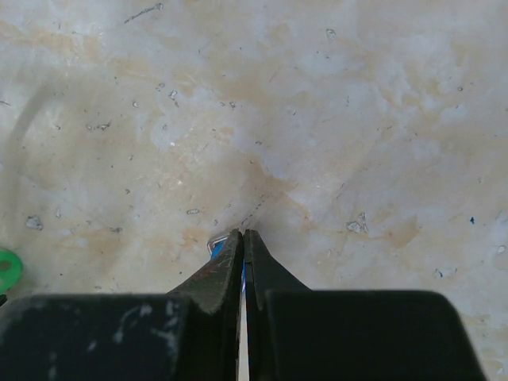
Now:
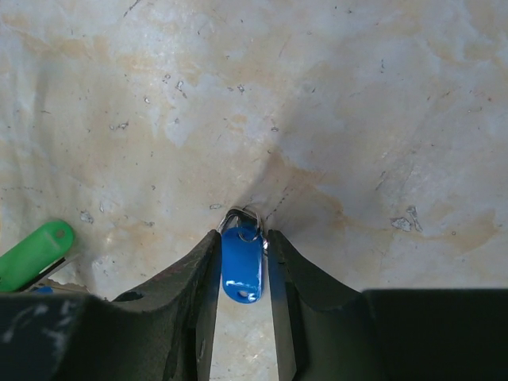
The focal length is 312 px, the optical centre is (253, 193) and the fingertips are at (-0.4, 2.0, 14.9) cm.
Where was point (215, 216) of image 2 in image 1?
[192, 221]
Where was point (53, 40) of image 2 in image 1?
[33, 31]
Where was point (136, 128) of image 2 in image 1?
[117, 131]
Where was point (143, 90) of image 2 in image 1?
[133, 94]
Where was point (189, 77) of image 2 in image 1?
[183, 88]
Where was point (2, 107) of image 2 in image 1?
out of view
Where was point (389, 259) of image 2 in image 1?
[343, 257]
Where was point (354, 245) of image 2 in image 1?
[316, 246]
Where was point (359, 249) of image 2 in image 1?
[320, 249]
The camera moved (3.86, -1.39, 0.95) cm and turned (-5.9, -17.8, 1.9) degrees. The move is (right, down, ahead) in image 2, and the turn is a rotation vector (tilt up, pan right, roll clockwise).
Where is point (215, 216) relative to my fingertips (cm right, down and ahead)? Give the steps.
In image 1: (192, 221)
Lens distortion: small
Corrected for the turn = (192, 221) rotated by (5.9, 17.8, -1.9) degrees = (290, 189)
Disparity in x = 290 - 215 = 75 px
Pixels from centre = 290 - 253 = 37 px
Depth = (focal length * move right - pixels from centre * move ahead) / disparity = (312 * 3.86 - 37 * 0.95) / 75 = (1204.32 - 35.15) / 75 = 1169.17 / 75 = 15.6 cm
Right of the camera = (x - centre x) * depth / focal length = (215 - 253) * 15.6 / 312 = -1.9 cm
Down from the camera = (y - centre y) * depth / focal length = (216 - 193) * 15.6 / 312 = 1.2 cm
Offset = (right, down, depth) - fingertips = (-1.9, 1.2, 15.6) - (-0.4, 2.0, 14.9) = (-1.5, -0.8, 0.7) cm
Would closing now pinch that exact spot? maybe
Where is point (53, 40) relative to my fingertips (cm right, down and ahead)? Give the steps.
In image 1: (33, 31)
Lens distortion: small
Corrected for the turn = (33, 31) rotated by (5.9, 17.8, -1.9) degrees = (143, 22)
Disparity in x = 143 - 53 = 90 px
Pixels from centre = 143 - 253 = -110 px
Depth = (focal length * move right - pixels from centre * move ahead) / disparity = (312 * 3.86 - (-110) * 0.95) / 90 = (1204.32 - (-104.5)) / 90 = 1308.82 / 90 = 14.5 cm
Right of the camera ≈ -9.5 cm
Down from the camera ≈ -7.1 cm
Offset = (right, down, depth) - fingertips = (-9.5, -7.1, 14.5) - (-0.4, 2.0, 14.9) = (-9.1, -9.1, -0.4) cm
Would closing now pinch that exact spot? no
